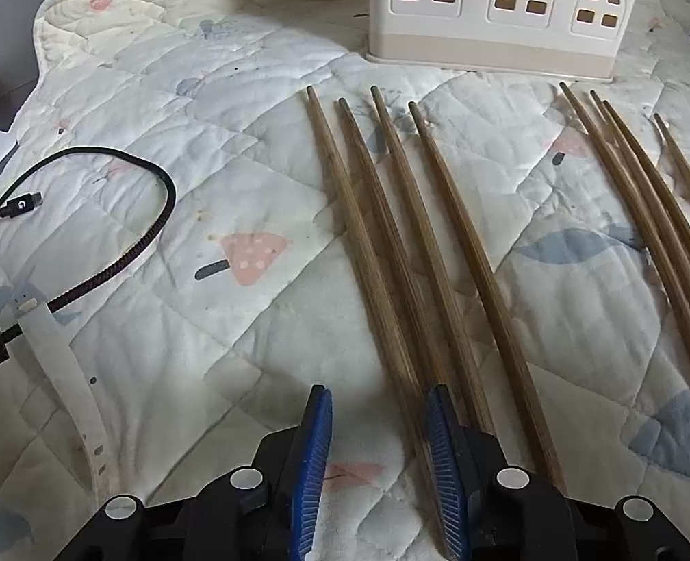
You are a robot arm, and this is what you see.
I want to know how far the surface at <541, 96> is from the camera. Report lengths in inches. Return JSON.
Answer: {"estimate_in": 9.1}
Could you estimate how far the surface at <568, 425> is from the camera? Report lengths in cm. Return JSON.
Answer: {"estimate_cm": 12.3}
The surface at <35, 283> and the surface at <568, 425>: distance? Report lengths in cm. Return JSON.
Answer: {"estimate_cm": 23.7}
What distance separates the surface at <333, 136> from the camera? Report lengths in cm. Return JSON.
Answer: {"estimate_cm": 20.5}
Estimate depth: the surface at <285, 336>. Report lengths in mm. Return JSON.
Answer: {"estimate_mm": 147}
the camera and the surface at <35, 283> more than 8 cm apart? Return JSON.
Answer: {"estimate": true}
